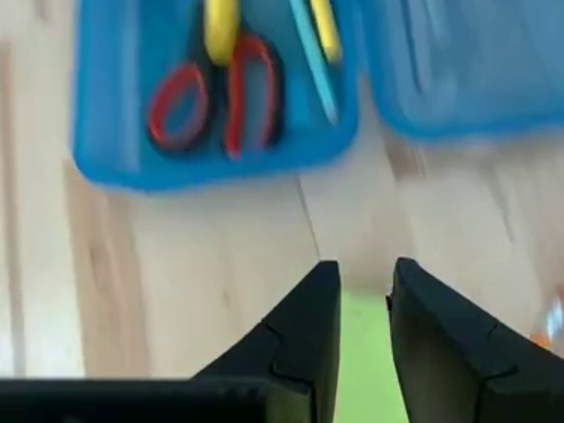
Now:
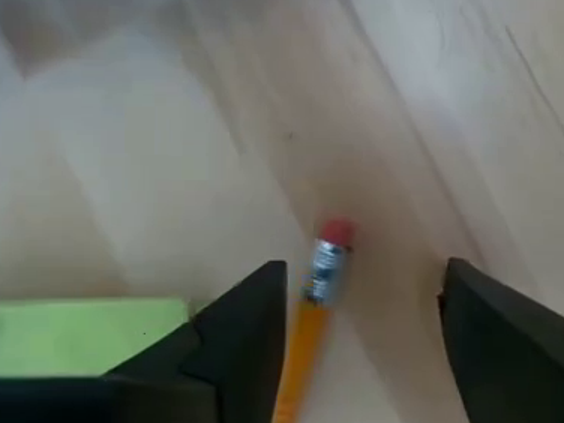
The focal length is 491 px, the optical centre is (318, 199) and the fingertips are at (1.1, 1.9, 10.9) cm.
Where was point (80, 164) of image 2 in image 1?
[419, 237]
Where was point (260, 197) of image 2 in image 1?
[520, 272]
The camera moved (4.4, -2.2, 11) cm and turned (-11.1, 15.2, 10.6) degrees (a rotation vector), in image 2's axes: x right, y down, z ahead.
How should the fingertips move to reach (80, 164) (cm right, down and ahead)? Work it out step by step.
Same point in image 1: (419, 237)
Lens distortion: small
Corrected for the turn = (419, 237) rotated by (11.1, -15.2, -10.6) degrees = (284, 135)
Parallax in x = 284 - 80 = 204 px
Pixels from centre = 284 - 318 = -34 px
Depth = (focal length * move right - pixels from centre * move ahead) / parallax = (491 * 4.4 - (-34) * 11) / 204 = (2160.4 - (-374)) / 204 = 2534.4 / 204 = 12.4 cm
Right of the camera = (x - centre x) * depth / focal length = (80 - 318) * 12.4 / 491 = -6.0 cm
Down from the camera = (y - centre y) * depth / focal length = (164 - 199) * 12.4 / 491 = -0.9 cm
From the fingertips = (right, down, depth) - fingertips = (-6.0, -0.9, 12.4) - (1.1, 1.9, 10.9) = (-7.1, -2.8, 1.5) cm
Between the fingers? no
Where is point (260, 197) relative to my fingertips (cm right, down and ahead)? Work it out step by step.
Same point in image 1: (520, 272)
Lens distortion: small
Corrected for the turn = (520, 272) rotated by (11.1, -15.2, -10.6) degrees = (380, 151)
Parallax in x = 380 - 260 = 120 px
Pixels from centre = 380 - 318 = 62 px
Depth = (focal length * move right - pixels from centre * move ahead) / parallax = (491 * 4.4 - 62 * 11) / 120 = (2160.4 - 682) / 120 = 1478.4 / 120 = 12.3 cm
Right of the camera = (x - centre x) * depth / focal length = (260 - 318) * 12.3 / 491 = -1.5 cm
Down from the camera = (y - centre y) * depth / focal length = (197 - 199) * 12.3 / 491 = -0.1 cm
From the fingertips = (right, down, depth) - fingertips = (-1.5, -0.1, 12.3) - (1.1, 1.9, 10.9) = (-2.6, -2.0, 1.4) cm
Between the fingers? no
